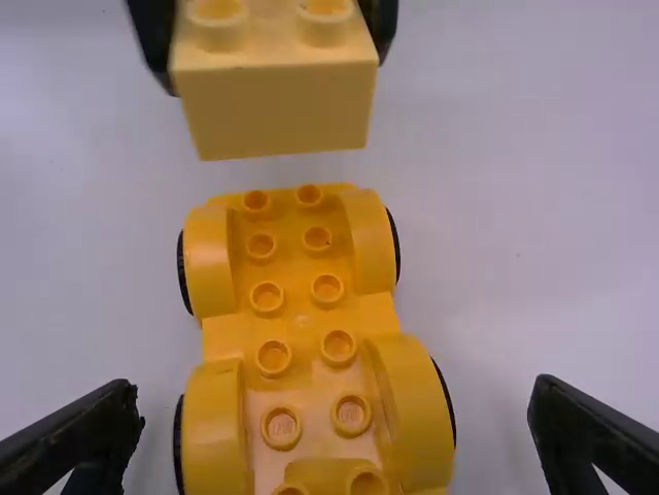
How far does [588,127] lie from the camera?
182 millimetres

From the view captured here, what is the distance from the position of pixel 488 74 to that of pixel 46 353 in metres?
0.217

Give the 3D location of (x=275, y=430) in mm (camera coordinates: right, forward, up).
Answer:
(-12, 89, -39)

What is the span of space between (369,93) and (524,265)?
0.102 meters

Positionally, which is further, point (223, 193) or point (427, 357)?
point (223, 193)

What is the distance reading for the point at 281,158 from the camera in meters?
0.165

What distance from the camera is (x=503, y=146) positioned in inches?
6.80

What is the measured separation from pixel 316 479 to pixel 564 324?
3.73 inches

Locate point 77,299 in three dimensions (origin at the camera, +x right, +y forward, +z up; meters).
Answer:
(-0.081, 0.129, -0.015)

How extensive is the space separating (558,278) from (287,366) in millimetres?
101

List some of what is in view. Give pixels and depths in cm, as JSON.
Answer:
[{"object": "chassis", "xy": [302, 319], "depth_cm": 10.4}]

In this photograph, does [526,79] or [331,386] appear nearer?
[331,386]

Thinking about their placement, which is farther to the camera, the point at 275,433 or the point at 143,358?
the point at 143,358

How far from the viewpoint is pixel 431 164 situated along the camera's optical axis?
16.6cm

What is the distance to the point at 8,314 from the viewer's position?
12.5cm

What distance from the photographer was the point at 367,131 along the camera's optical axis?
72 millimetres

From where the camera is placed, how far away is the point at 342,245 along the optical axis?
115 mm

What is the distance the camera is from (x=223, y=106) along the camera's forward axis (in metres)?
0.064
